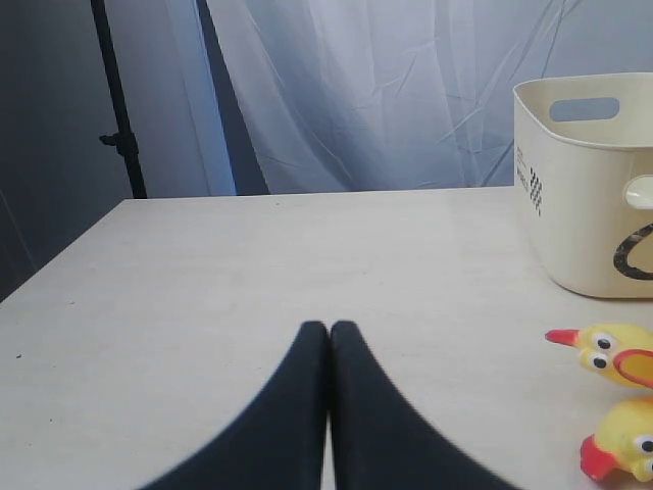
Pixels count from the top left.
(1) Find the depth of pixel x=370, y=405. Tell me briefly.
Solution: It's 8.0 cm away.
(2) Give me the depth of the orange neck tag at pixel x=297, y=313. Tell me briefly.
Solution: I don't see any orange neck tag in this image.
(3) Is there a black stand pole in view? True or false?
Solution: True.
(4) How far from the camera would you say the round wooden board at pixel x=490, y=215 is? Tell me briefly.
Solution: This photo doesn't show any round wooden board.
